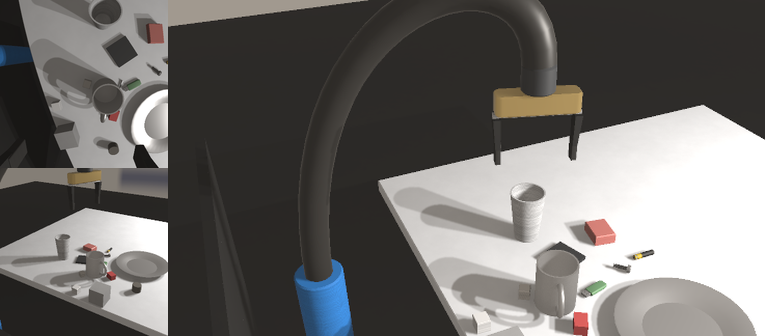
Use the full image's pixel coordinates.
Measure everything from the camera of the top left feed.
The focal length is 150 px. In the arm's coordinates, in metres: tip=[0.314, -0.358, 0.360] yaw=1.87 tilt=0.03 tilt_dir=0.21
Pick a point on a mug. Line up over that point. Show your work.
Mug: pixel (107, 97)
Where the gripper would land: (88, 87)
Gap right in the image ≈ 0.052 m
Gap up in the image ≈ -0.027 m
Image right, in the arm's axes = (cos(yaw), sin(yaw)) = (cos(1.87), sin(1.87)) = (-0.295, 0.956)
Image up, in the arm's axes = (-sin(yaw), cos(yaw)) = (-0.956, -0.295)
Move = gap right × image right + gap up × image up = 0.052 × (-0.295, 0.956) + (-0.027) × (-0.956, -0.295) = (0.010, 0.058) m
Goal = tip + move = (0.314, -0.358) + (0.010, 0.058) = (0.324, -0.300) m
Distance to move = √(0.010² + 0.058²) = 0.059 m
Lined up before moving (within 0.02 m)? 0.059 ≥ 0.02, so no
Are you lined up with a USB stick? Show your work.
USB stick: pixel (132, 85)
Where the gripper would land: (88, 87)
Gap right in the image ≈ 0.123 m
Gap up in the image ≈ 0.012 m
Image right, in the arm's axes = (cos(yaw), sin(yaw)) = (cos(1.87), sin(1.87)) = (-0.295, 0.956)
Image up, in the arm's axes = (-sin(yaw), cos(yaw)) = (-0.956, -0.295)
Move = gap right × image right + gap up × image up = 0.123 × (-0.295, 0.956) + 0.012 × (-0.956, -0.295) = (-0.048, 0.114) m
Goal = tip + move = (0.314, -0.358) + (-0.048, 0.114) = (0.266, -0.244) m
Distance to move = √((-0.048)² + 0.114²) = 0.124 m
Lined up (within 0.02 m)? 0.124 ≥ 0.02, so no
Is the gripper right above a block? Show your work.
Block: pixel (56, 106)
Where the gripper would land: (88, 87)
Gap right in the image ≈ -0.087 m
Gap up in the image ≈ -0.051 m
Image right, in the arm's axes = (cos(yaw), sin(yaw)) = (cos(1.87), sin(1.87)) = (-0.295, 0.956)
Image up, in the arm's axes = (-sin(yaw), cos(yaw)) = (-0.956, -0.295)
Move = gap right × image right + gap up × image up = -0.087 × (-0.295, 0.956) + (-0.051) × (-0.956, -0.295) = (0.074, -0.068) m
Goal = tip + move = (0.314, -0.358) + (0.074, -0.068) = (0.388, -0.426) m
Distance to move = √(0.074² + (-0.068)²) = 0.100 m
Lined up (within 0.02 m)? 0.100 ≥ 0.02, so no
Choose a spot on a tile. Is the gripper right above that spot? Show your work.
Tile: pixel (121, 51)
Where the gripper would land: (88, 87)
Gap right in the image ≈ 0.086 m
Gap up in the image ≈ 0.105 m
Image right, in the arm's axes = (cos(yaw), sin(yaw)) = (cos(1.87), sin(1.87)) = (-0.295, 0.956)
Image up, in the arm's axes = (-sin(yaw), cos(yaw)) = (-0.956, -0.295)
Move = gap right × image right + gap up × image up = 0.086 × (-0.295, 0.956) + 0.105 × (-0.956, -0.295) = (-0.126, 0.051) m
Goal = tip + move = (0.314, -0.358) + (-0.126, 0.051) = (0.188, -0.307) m
Distance to move = √((-0.126)² + 0.051²) = 0.136 m
Lined up (within 0.02 m)? 0.136 ≥ 0.02, so no
